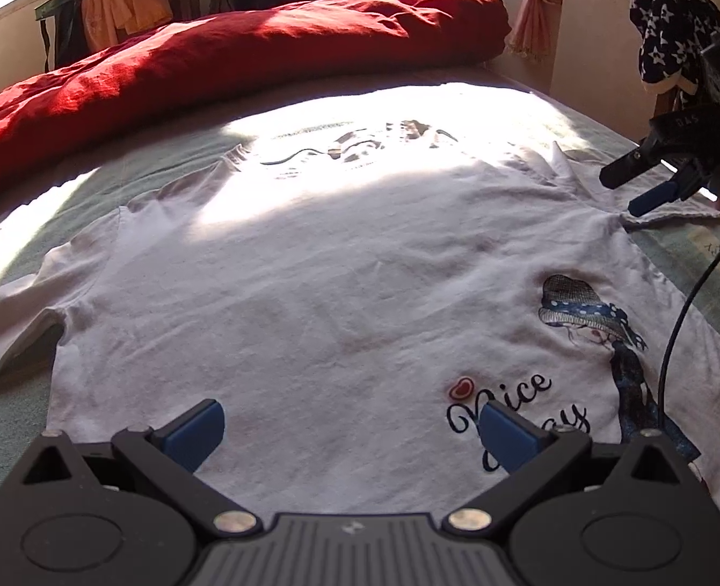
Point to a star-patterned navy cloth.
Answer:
[674, 28]

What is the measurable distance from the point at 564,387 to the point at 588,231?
171mm

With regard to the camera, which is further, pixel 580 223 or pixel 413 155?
pixel 413 155

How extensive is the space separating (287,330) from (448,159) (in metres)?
0.258

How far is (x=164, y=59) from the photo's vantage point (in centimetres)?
51.9

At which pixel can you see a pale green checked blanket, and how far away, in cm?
[131,173], 42.0 cm

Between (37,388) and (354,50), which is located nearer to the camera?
(37,388)

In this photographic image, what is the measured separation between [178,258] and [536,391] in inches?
10.16

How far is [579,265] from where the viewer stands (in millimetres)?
270

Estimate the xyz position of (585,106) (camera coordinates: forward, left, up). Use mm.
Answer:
(1478, -1032, 864)

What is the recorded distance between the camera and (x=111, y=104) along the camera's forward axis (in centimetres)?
48.8

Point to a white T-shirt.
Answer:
(314, 280)

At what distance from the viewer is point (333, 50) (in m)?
0.613

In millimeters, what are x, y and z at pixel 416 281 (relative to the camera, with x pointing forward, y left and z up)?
(257, -37, 7)

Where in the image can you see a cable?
(678, 323)

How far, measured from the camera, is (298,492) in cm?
16.4

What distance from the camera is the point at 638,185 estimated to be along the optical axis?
392mm

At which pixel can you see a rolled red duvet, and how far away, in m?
(196, 76), 0.535 m

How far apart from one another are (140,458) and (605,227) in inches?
14.64

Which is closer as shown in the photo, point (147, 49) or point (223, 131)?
point (223, 131)

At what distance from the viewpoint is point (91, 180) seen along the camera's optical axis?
42.6 centimetres

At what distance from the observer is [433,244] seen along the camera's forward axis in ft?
0.929
